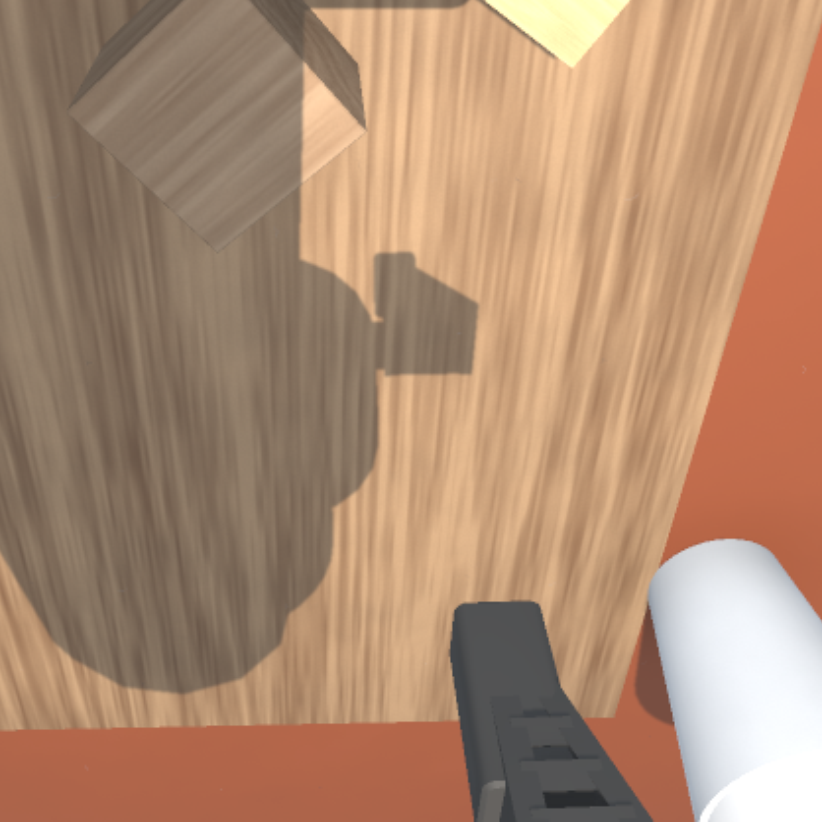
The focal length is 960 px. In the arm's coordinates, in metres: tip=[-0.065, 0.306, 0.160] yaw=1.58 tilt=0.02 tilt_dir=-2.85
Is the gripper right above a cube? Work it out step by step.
Cube: at (223, 91)
Going straight down, the gripper lands at: (203, 142)
Offset right in the picture ≈ 0.006 m
Offset up in the picture ≈ 0.013 m
Picture right, in the arm's axes = (cos(yaw), sin(yaw)) = (cos(1.58), sin(1.58)) = (-0.009, 1.000)
Picture up, in the arm's axes = (-sin(yaw), cos(yaw)) = (-1.000, -0.009)
Move = offset right * picture right + offset up * picture up = 0.006 * (-0.009, 1.000) + 0.013 * (-1.000, -0.009) = (-0.013, 0.006) m
New position = tip + move = (-0.065, 0.306) + (-0.013, 0.006) = (-0.078, 0.312) m
Length of the move = sqrt((-0.013)^2 + 0.006^2) = 0.014 m
Lined up (within 0.02 m)? 0.014 < 0.02, so yes
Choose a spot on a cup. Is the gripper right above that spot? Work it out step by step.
Cup: at (773, 699)
Going straight down, the gripper lands at: (203, 142)
Offset right in the picture ≈ 0.183 m
Offset up in the picture ≈ -0.194 m
Picture right, in the arm's axes = (cos(yaw), sin(yaw)) = (cos(1.58), sin(1.58)) = (-0.009, 1.000)
Picture up, in the arm's axes = (-sin(yaw), cos(yaw)) = (-1.000, -0.009)
Move = offset right * picture right + offset up * picture up = 0.183 * (-0.009, 1.000) + (-0.194) * (-1.000, -0.009) = (0.192, 0.185) m
New position = tip + move = (-0.065, 0.306) + (0.192, 0.185) = (0.127, 0.491) m
Length of the move = sqrt(0.192^2 + 0.185^2) = 0.267 m
Lined up (within 0.02 m)? 0.267 >= 0.02, so no
